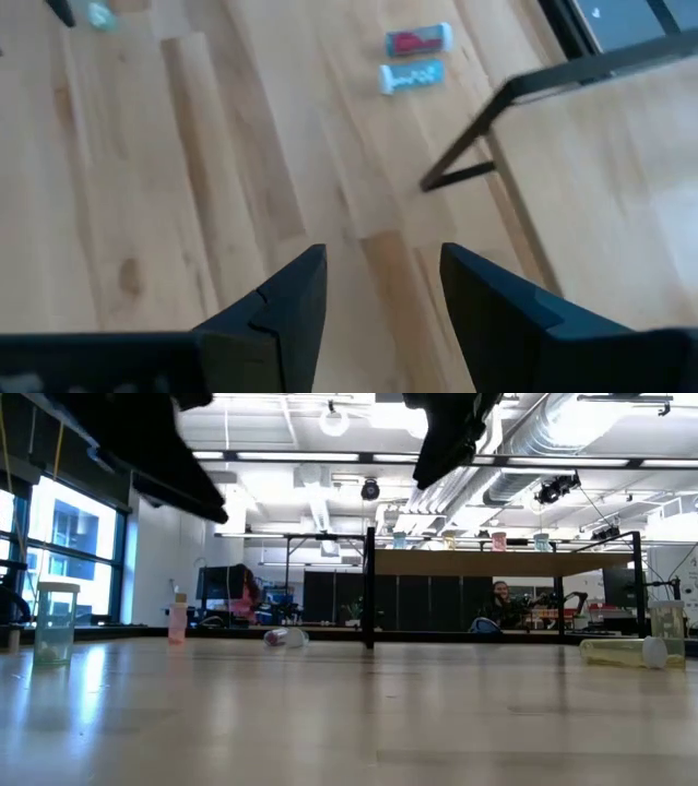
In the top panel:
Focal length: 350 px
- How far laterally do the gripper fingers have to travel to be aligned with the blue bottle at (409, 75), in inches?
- right: 1.6 in
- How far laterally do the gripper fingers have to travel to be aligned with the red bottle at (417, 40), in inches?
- right: 2.0 in
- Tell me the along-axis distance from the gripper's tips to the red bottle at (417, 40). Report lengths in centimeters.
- 29.2 cm
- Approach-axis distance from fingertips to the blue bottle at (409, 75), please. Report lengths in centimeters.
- 27.6 cm
